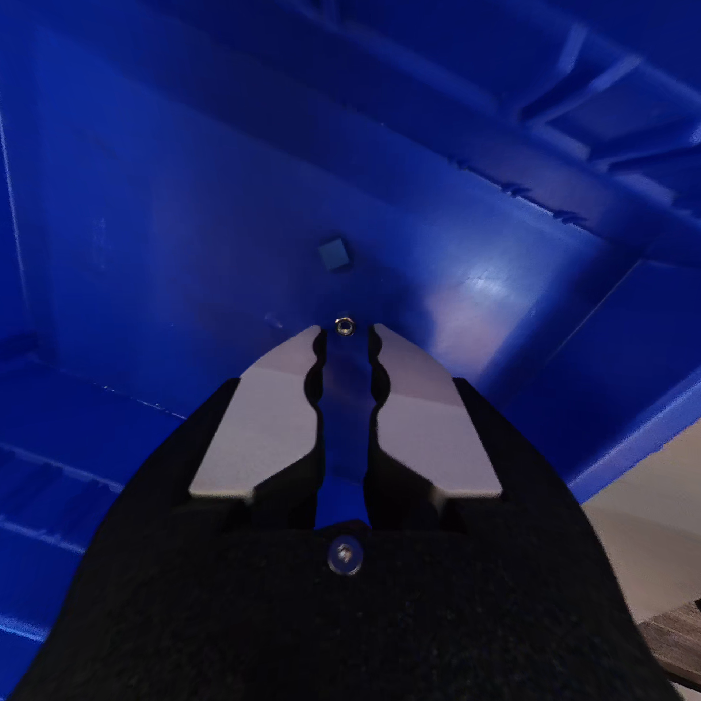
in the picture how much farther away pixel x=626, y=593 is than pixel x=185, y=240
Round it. 0.09 meters.
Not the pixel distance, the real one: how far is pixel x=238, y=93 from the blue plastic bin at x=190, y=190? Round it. 0.04 meters.
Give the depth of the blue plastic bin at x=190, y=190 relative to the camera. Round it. 0.13 meters.
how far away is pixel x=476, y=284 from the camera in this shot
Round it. 0.13 meters.
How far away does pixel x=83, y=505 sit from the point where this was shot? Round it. 0.14 meters.
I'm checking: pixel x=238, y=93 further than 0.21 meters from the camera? No.
